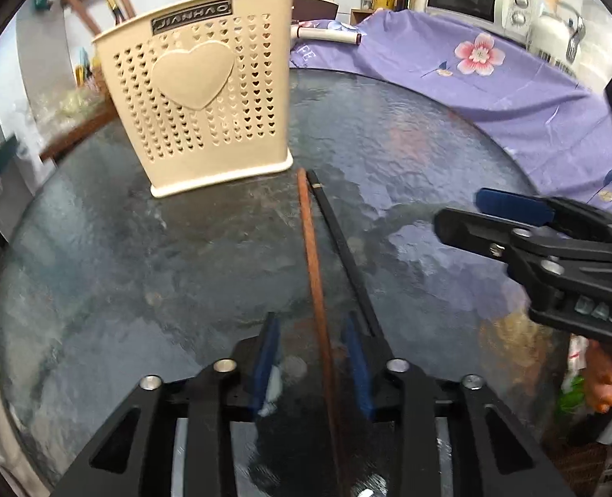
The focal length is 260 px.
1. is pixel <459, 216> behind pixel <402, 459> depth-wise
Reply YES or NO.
YES
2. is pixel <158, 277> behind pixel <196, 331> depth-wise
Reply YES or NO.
YES
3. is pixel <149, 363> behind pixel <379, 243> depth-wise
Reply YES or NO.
NO
